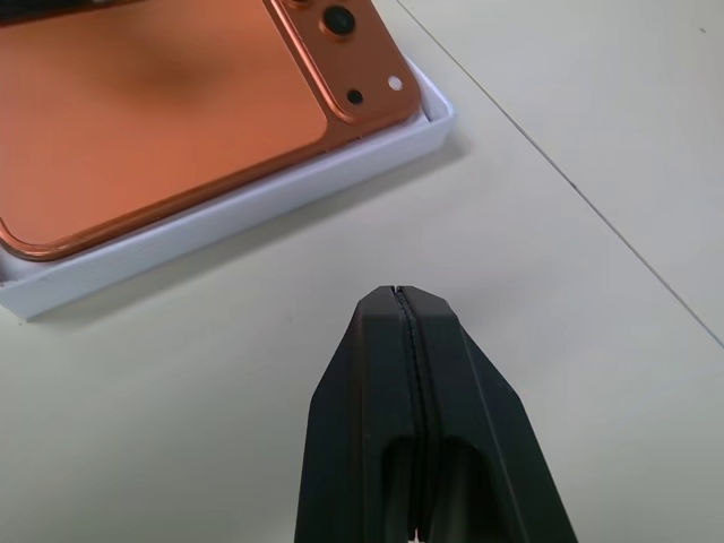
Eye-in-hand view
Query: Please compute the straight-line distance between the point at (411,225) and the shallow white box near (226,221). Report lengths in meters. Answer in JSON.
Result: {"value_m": 0.075}
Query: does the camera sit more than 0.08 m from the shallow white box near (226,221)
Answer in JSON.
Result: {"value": true}
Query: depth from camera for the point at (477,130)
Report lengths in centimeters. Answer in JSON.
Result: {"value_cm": 22.3}
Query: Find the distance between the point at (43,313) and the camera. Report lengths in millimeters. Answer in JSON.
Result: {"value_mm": 147}
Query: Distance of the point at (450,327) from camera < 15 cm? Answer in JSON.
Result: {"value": true}
